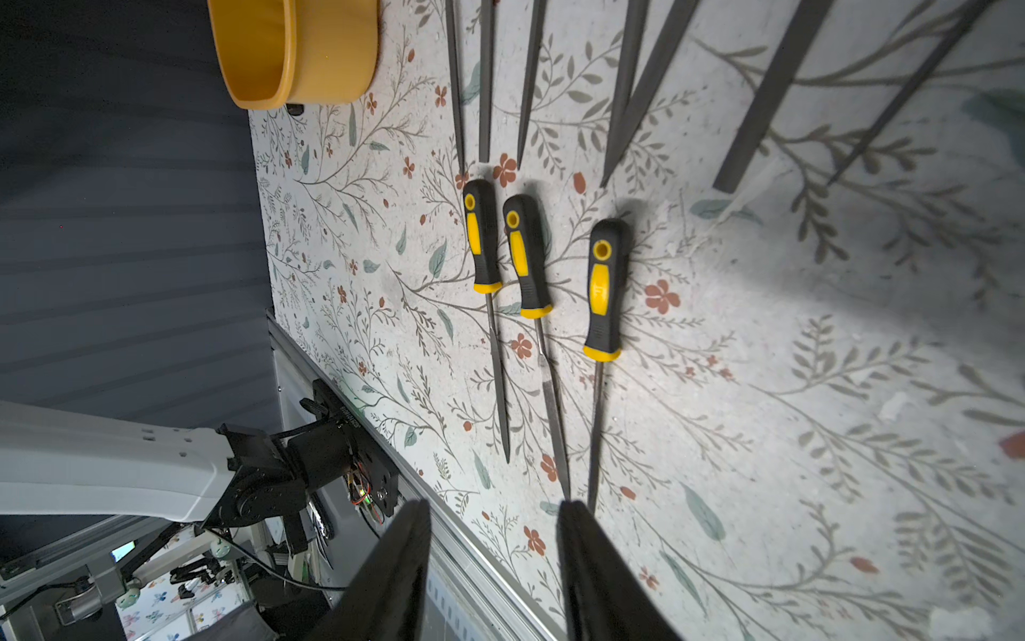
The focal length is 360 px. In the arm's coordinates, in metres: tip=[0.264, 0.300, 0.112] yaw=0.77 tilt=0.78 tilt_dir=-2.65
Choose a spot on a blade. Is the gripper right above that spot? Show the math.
Blade: pixel (496, 348)
Spot straight below the gripper: (653, 384)
Error right in the image ~ -0.096 m
Error up in the image ~ -0.007 m (as if seen from straight overhead; perspective puts the point's pixel above the landing spot)
Image right, in the arm's axes = (cos(yaw), sin(yaw)) = (cos(0.77), sin(0.77)) = (0.718, 0.696)
Image up, in the arm's axes = (-sin(yaw), cos(yaw)) = (-0.696, 0.718)
Move = error right * image right + error up * image up = -0.096 * (0.718, 0.696) + (-0.007) * (-0.696, 0.718) = (-0.064, -0.072) m
New position = tip + move = (0.264, 0.300) + (-0.064, -0.072) = (0.200, 0.228) m
Length of the move = sqrt((-0.064)**2 + (-0.072)**2) = 0.096 m
Lined up (within 0.02 m)? 0.096 >= 0.02, so no
